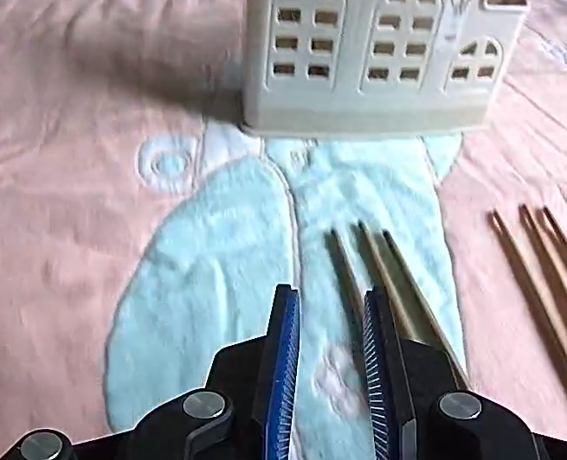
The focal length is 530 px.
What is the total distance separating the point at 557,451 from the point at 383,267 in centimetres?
22.5

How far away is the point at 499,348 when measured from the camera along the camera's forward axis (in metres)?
0.27

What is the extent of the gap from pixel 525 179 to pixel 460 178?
5.1cm

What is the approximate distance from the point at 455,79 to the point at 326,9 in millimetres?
112

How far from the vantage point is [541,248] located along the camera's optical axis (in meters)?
0.31

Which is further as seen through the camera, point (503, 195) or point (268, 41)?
point (503, 195)

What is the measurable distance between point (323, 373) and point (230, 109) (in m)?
0.21

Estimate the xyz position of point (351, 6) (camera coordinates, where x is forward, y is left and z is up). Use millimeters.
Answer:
(294, -39, 132)

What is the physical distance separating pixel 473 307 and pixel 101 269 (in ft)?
0.68

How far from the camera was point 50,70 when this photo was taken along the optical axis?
398 millimetres

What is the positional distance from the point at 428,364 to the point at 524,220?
10.66 inches

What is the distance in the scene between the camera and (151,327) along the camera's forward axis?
0.26m

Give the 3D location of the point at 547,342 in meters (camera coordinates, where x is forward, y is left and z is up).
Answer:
(0.270, -0.146, -0.067)

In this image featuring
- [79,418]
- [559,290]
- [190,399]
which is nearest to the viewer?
[190,399]

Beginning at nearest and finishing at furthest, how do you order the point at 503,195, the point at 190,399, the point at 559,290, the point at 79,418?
the point at 190,399
the point at 79,418
the point at 559,290
the point at 503,195

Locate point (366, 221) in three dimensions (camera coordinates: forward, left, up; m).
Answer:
(0.319, -0.050, 0.005)

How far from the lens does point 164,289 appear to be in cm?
27.8

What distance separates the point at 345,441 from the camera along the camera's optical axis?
233mm

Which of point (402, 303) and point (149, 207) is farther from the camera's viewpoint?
point (149, 207)

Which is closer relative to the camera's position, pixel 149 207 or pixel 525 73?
pixel 149 207

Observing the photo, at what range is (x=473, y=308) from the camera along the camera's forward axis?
0.28m

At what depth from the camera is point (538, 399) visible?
0.811 ft

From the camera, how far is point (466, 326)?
0.908 feet
